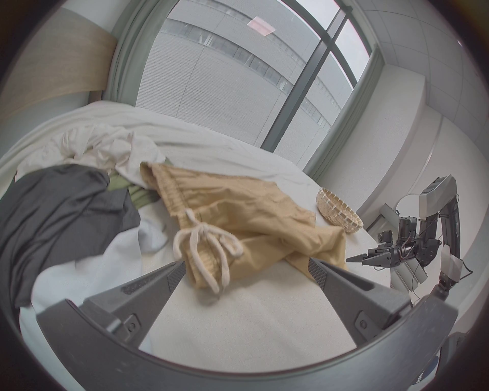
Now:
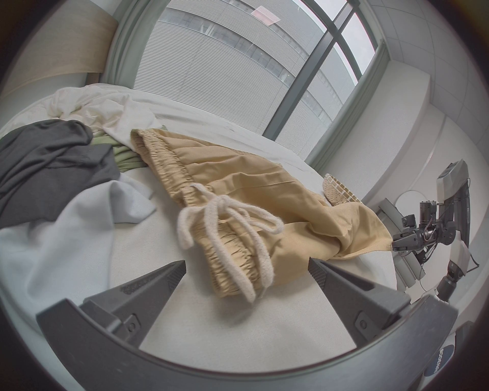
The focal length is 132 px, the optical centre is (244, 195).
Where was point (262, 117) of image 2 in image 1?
[262, 127]
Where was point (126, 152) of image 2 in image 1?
[139, 191]
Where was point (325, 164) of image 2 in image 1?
[325, 170]
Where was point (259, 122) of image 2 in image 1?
[259, 131]
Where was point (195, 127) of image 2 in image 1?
[195, 151]
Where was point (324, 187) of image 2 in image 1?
[317, 202]
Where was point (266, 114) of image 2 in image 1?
[265, 124]
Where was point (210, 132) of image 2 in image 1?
[209, 154]
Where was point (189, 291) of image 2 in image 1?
[193, 296]
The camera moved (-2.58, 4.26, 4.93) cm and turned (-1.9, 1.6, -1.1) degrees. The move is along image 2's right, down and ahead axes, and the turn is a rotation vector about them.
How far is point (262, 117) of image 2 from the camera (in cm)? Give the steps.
In image 1: (262, 127)
Lens distortion: too large to triangulate
Depth by eye ~ 125.9 cm
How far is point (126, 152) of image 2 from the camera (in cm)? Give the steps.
In image 1: (139, 191)
Lens distortion: too large to triangulate
Depth by eye ~ 13.7 cm
